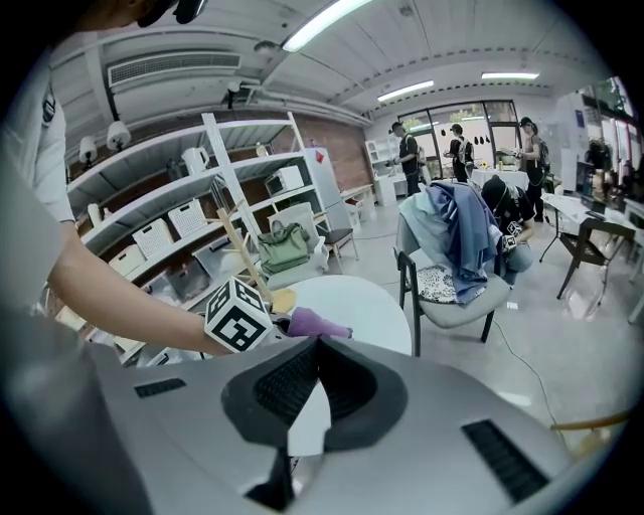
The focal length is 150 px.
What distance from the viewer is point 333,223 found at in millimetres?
2178

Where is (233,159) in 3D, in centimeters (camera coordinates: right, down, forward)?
(-110.1, -128.6, 155.5)

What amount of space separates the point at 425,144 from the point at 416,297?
5284 mm

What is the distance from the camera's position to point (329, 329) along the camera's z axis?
10.00 inches

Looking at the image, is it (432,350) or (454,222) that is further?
(432,350)

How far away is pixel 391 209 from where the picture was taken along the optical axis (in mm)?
3422

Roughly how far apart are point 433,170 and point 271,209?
15.897 ft

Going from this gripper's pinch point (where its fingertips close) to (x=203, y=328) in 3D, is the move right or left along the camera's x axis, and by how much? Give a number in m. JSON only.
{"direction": "left", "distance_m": 0.165}

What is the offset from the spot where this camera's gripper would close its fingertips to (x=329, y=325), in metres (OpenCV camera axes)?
(0.022, 0.062, 0.152)

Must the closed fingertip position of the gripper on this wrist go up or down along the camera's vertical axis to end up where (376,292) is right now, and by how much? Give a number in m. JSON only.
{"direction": "down", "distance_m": 0.032}

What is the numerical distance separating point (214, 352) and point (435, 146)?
18.874 ft

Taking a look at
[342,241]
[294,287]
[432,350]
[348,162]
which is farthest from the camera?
[348,162]

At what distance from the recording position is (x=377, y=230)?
255.4 cm

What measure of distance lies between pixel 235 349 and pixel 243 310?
0.057m

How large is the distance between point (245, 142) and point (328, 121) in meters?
2.391

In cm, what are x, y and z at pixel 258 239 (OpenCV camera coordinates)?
(-58.6, -19.6, 134.5)

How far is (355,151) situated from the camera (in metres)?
3.543

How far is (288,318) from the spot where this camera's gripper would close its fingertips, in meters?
0.185

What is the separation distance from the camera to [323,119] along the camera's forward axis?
261.3 cm

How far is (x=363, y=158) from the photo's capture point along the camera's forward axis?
151.12 inches

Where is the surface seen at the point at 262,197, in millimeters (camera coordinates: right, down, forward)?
(-786, -845, 1865)

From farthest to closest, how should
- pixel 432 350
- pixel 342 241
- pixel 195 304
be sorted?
pixel 342 241, pixel 195 304, pixel 432 350

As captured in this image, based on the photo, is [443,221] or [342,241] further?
[342,241]

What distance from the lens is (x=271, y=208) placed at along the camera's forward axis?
6.432 feet

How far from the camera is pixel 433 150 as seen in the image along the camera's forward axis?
327.8 cm

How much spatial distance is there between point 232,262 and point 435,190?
1.513 meters
